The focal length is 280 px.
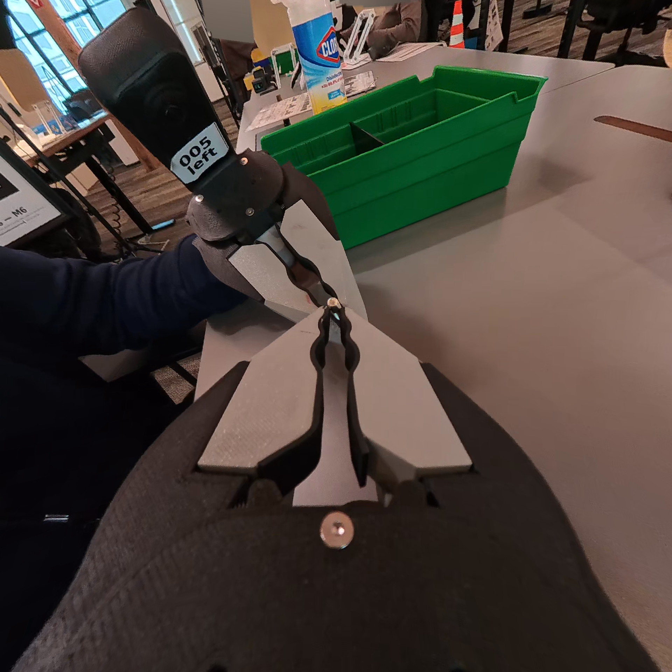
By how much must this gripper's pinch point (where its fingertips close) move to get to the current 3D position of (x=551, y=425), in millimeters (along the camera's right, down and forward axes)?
(138, 71, 27)

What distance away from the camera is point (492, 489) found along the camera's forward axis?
60mm

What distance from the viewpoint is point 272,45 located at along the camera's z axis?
1.383 metres

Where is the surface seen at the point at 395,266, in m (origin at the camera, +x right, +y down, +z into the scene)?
(0.067, -0.077, 0.315)

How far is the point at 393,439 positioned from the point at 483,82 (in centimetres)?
46.2

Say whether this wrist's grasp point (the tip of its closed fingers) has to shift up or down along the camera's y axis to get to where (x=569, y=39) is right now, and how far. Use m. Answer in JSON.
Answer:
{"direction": "up", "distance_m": 0.761}

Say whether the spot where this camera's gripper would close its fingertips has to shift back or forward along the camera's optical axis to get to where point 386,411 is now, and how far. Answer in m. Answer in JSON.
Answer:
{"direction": "back", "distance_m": 0.075}

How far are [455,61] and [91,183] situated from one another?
6194 mm

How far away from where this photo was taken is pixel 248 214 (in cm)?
18.7

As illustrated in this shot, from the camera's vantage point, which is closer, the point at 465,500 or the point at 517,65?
the point at 465,500

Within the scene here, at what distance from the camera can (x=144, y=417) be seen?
0.343 meters

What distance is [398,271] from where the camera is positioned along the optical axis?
310 millimetres

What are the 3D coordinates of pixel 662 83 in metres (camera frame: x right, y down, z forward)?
(0.485, -0.374, 0.419)

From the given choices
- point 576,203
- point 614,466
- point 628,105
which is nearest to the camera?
point 614,466

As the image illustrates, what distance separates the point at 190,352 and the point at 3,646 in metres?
0.304

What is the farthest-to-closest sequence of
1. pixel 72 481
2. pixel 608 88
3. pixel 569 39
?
pixel 569 39 > pixel 608 88 > pixel 72 481

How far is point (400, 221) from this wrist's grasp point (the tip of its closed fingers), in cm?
24.6

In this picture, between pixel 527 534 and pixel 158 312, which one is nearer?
pixel 527 534

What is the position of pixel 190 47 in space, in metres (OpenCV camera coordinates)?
(-2.258, -4.475, 4.378)

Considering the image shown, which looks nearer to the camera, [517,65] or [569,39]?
[517,65]

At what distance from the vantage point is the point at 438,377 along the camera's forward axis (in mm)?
90

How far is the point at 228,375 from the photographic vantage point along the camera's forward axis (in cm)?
9.0

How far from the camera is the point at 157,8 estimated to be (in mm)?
4259

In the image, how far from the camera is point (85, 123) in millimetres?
1938

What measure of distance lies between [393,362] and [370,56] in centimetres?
162.7

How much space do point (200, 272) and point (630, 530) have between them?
14.70 inches

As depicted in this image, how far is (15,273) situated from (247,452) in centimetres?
40.7
